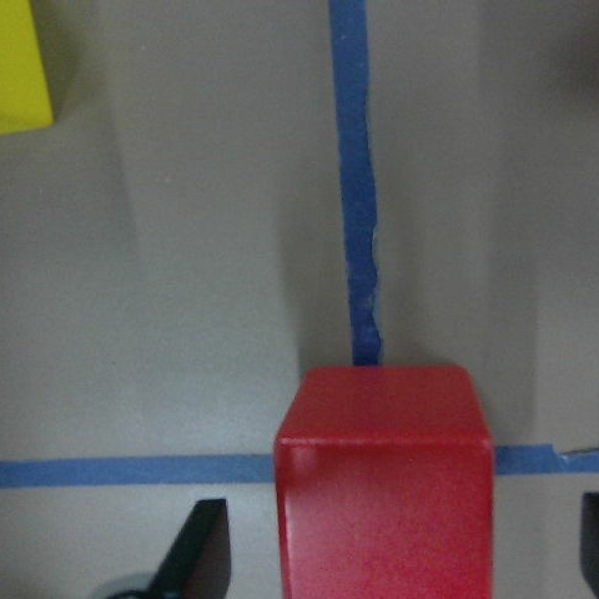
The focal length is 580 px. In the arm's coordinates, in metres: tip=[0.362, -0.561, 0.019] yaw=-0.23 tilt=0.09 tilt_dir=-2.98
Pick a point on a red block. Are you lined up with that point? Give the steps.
Red block: at (383, 479)
Going straight down, the gripper lands at: (400, 508)
Offset right in the picture ≈ -0.004 m
Offset up in the picture ≈ 0.021 m
Picture right, in the arm's axes = (cos(yaw), sin(yaw)) = (cos(-0.23), sin(-0.23)) = (0.974, -0.228)
Picture up, in the arm's axes = (-sin(yaw), cos(yaw)) = (0.228, 0.974)
Move = offset right × picture right + offset up × picture up = -0.004 × (0.974, -0.228) + 0.021 × (0.228, 0.974) = (0.001, 0.021) m
Target = tip + move = (0.362, -0.561) + (0.001, 0.021) = (0.363, -0.540) m
Length of the move = √(0.001² + 0.021²) = 0.021 m
Lined up (within 0.02 m)? 0.021 ≥ 0.02, so no
